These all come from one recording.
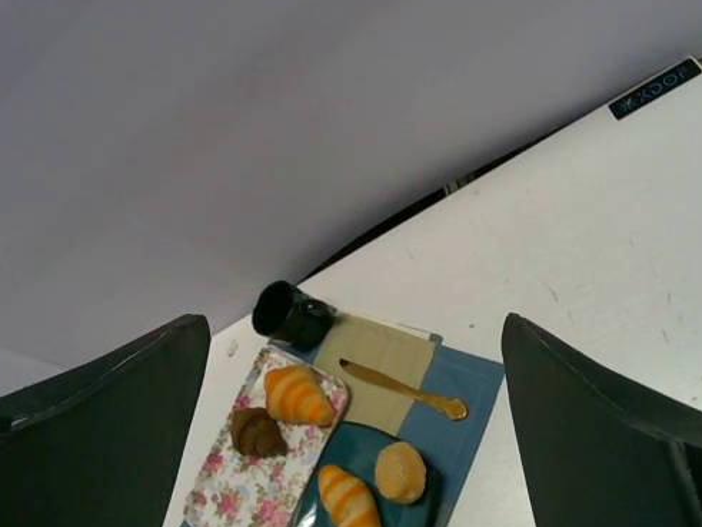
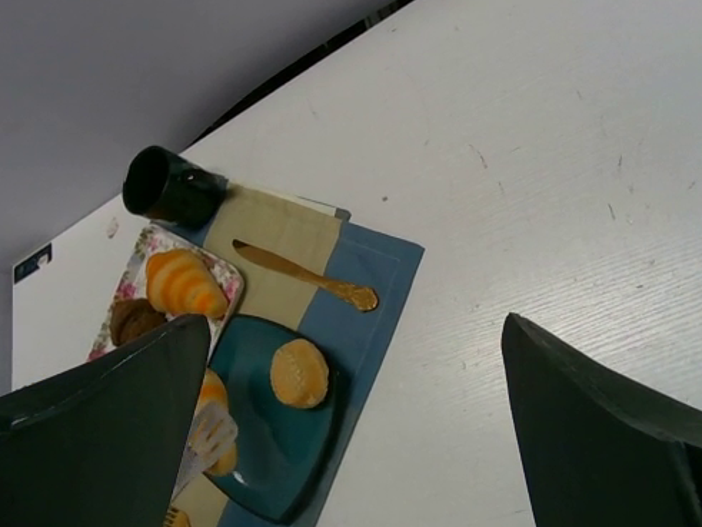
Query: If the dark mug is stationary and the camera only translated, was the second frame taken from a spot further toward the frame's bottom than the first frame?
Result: yes
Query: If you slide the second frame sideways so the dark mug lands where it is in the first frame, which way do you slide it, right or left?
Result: right
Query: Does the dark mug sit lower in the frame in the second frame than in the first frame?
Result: no
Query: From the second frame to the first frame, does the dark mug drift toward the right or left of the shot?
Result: right
